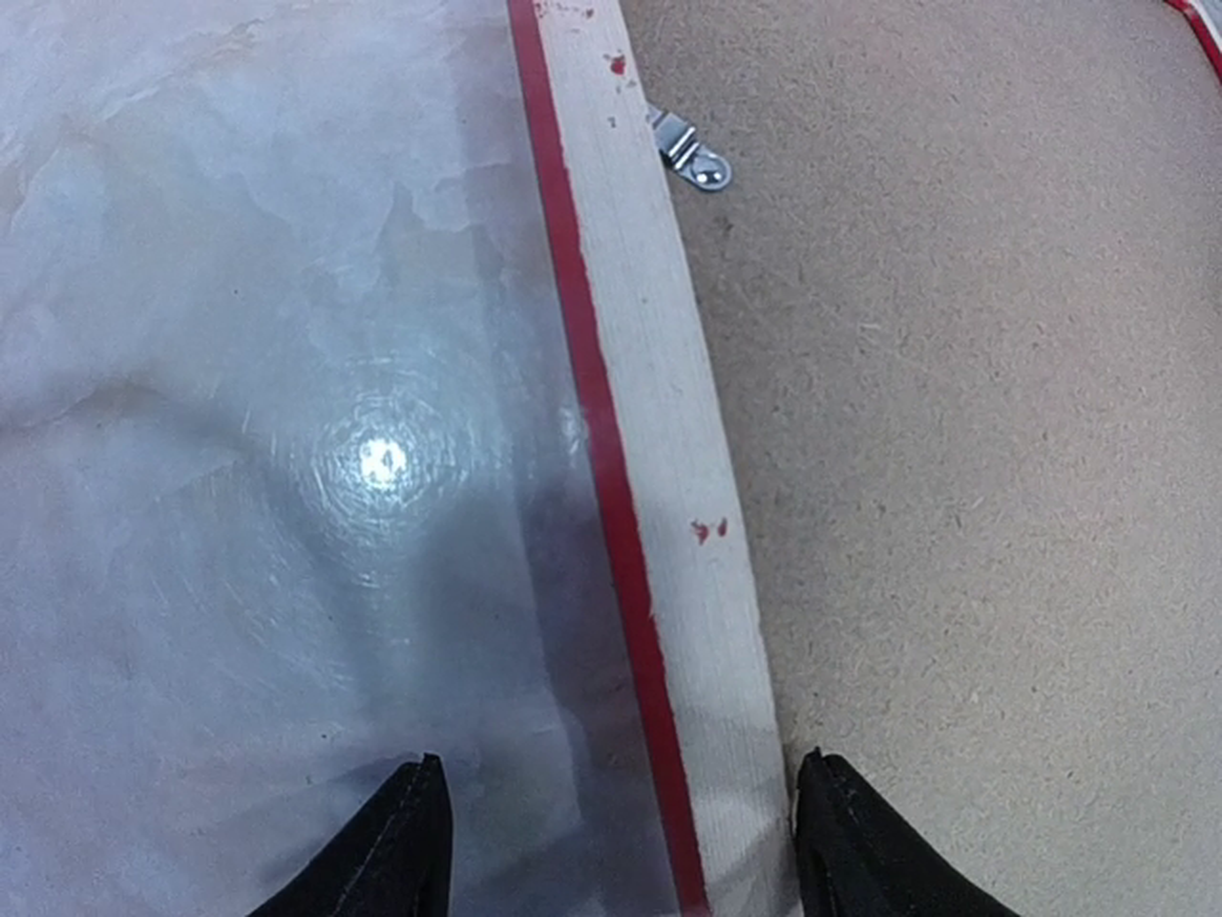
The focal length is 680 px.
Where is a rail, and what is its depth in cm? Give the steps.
Location: (669, 478)
Edge pixels: (593, 469), (727, 444)
Apparent size = √((727 - 593)² + (469 - 444)²) = 136 px
Real size ≈ 2.1 cm
Depth = focal length · real size / apparent size = 680 · 2.1 / 136 = 10.5 cm
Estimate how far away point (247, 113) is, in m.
0.102
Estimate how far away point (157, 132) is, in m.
0.097
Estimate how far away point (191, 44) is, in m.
0.100
